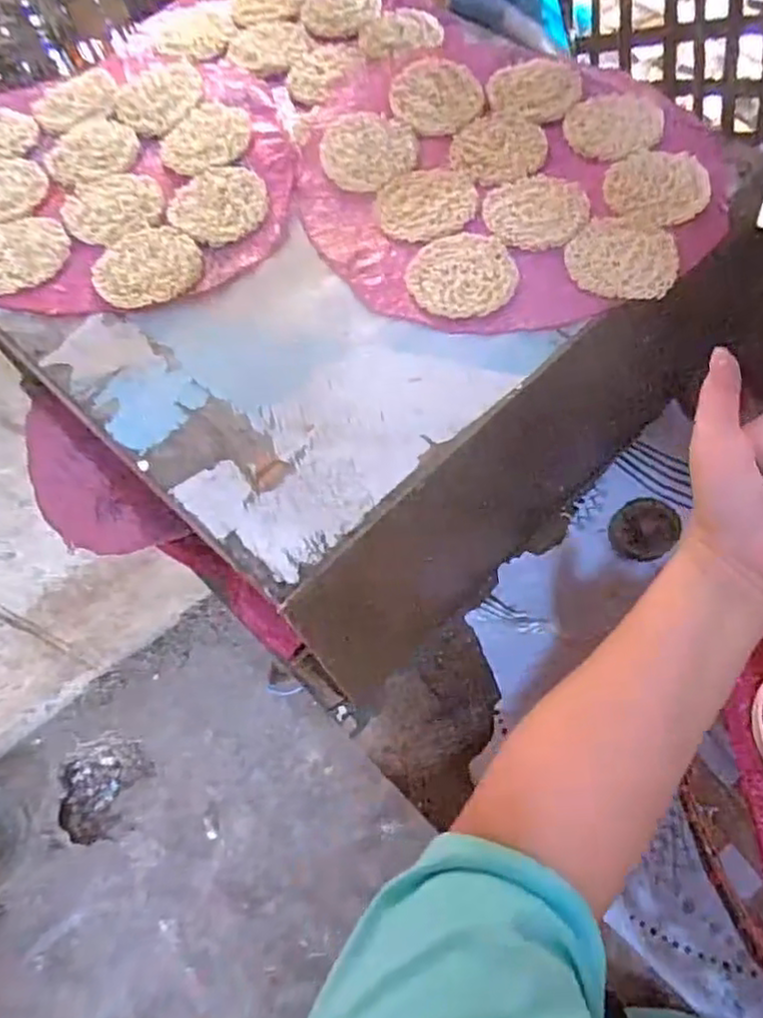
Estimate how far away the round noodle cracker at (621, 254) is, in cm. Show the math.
Opposite edges: (563, 257), (679, 257)
Actual size ≈ 8.5 cm
Size in pixels = 679 - 563 = 116 px
Focal length ≈ 690 px
Depth = focal length · actual size / size in pixels = 690 · 8.5 / 116 = 50.6 cm
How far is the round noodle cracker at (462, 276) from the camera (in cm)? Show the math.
Opposite edges: (404, 275), (520, 275)
Actual size ≈ 8.5 cm
Size in pixels = 520 - 404 = 116 px
Depth = focal length · actual size / size in pixels = 690 · 8.5 / 116 = 50.6 cm
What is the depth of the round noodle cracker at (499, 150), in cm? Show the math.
Opposite edges: (449, 151), (548, 151)
Actual size ≈ 8.2 cm
Size in pixels = 548 - 449 = 99 px
Depth = focal length · actual size / size in pixels = 690 · 8.2 / 99 = 57.2 cm
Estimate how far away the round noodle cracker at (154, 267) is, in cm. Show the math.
Opposite edges: (91, 269), (203, 268)
Actual size ≈ 8.7 cm
Size in pixels = √((203 - 91)² + (269 - 268)²) = 112 px
Depth = focal length · actual size / size in pixels = 690 · 8.7 / 112 = 53.6 cm
